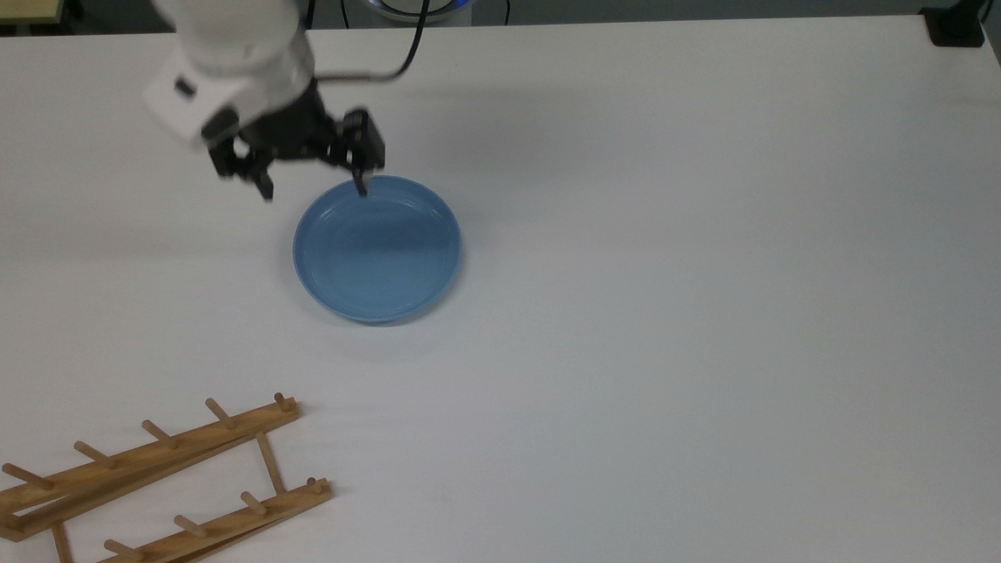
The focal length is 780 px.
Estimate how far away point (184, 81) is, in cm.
56.5
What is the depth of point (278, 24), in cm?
54.1
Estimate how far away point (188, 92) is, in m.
0.562
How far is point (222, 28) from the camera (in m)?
0.515
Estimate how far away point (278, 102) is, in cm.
58.6
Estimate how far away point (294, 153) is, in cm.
69.3
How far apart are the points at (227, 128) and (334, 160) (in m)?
0.129
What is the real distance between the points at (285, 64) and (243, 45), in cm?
3.7
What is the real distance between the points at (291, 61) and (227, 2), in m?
0.077
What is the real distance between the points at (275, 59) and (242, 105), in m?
0.043
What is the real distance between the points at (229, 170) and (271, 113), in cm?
12.9
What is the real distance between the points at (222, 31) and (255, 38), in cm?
2.3
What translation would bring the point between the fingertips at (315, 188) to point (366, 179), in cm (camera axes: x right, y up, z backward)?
5.3, 0.5, 2.5
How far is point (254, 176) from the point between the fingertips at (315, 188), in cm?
6.4
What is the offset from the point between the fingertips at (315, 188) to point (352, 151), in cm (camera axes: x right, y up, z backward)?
4.3, 2.7, 4.1
